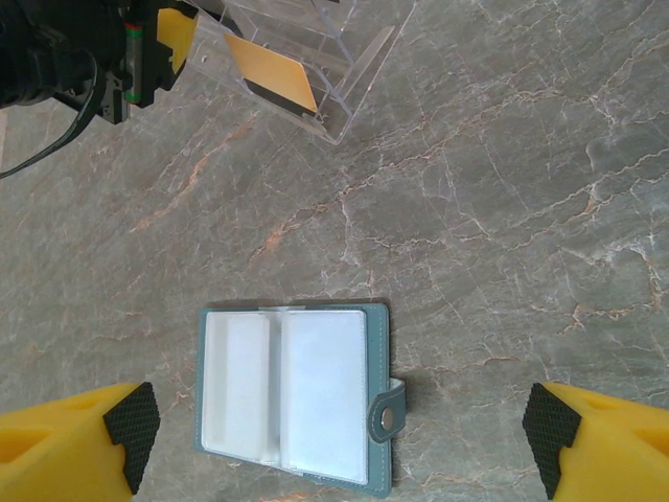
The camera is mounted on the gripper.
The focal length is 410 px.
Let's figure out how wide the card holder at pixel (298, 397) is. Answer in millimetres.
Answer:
100
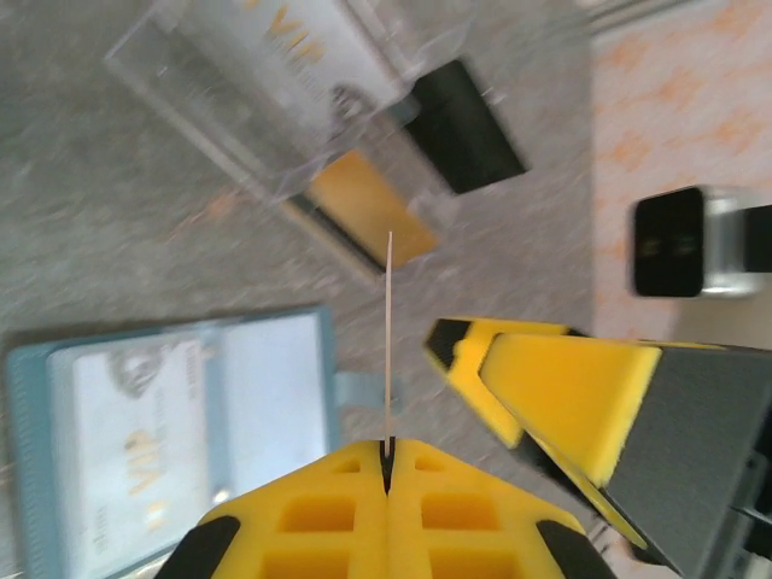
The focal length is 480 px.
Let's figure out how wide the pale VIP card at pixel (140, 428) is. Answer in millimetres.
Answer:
53
